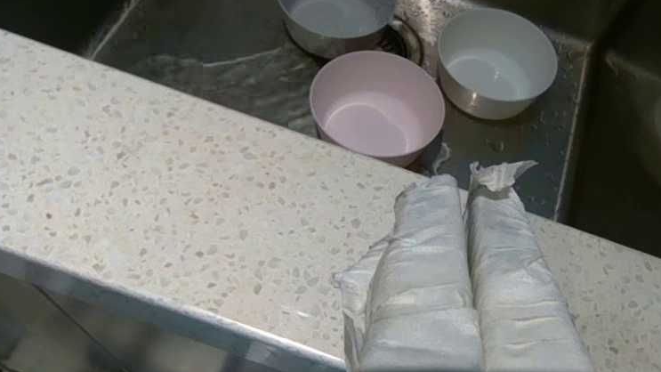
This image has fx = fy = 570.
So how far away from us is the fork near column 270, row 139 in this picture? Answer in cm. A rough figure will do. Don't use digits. not in this picture
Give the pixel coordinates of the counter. column 100, row 168
